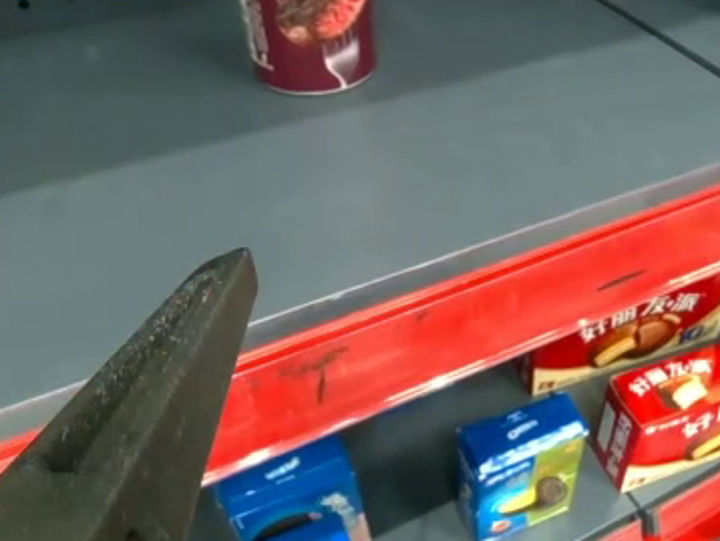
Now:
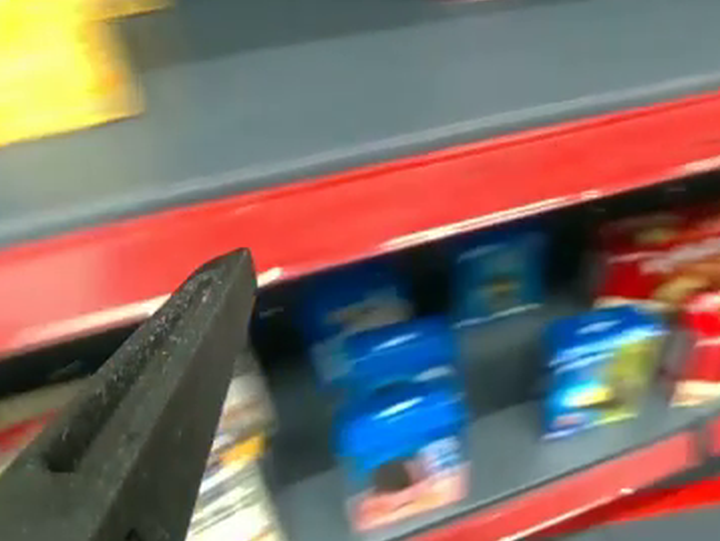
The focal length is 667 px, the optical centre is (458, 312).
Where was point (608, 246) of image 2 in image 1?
hidden
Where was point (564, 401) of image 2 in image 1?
[494, 508]
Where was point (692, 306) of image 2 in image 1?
[628, 387]
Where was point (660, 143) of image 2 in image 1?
[548, 292]
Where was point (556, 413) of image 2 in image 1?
[481, 523]
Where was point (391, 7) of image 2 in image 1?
[214, 108]
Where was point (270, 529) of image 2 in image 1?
out of view
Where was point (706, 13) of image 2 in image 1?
[605, 97]
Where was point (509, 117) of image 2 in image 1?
[340, 287]
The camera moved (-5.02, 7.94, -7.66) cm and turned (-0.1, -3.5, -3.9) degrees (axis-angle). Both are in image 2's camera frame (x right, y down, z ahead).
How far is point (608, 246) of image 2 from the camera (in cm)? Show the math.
Same point in image 1: hidden, so can't triangulate
Depth by eye ≈ 67.1 cm
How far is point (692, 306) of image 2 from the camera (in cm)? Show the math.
Same point in image 1: (628, 387)
Lens distortion: small
Without the rotation = (628, 387) rotated by (0.1, 3.5, 3.9) degrees = (666, 400)
Disparity in y = 400 - 306 = 94 px
Pixels from centre = 400 - 312 = 88 px
Depth = (focal length * move down - pixels from centre * move ahead) / disparity = (667 * 7.94 - 88 * (-7.66)) / 94 = (5295.98 - (-674.08)) / 94 = 5970.06 / 94 = 63.5 cm
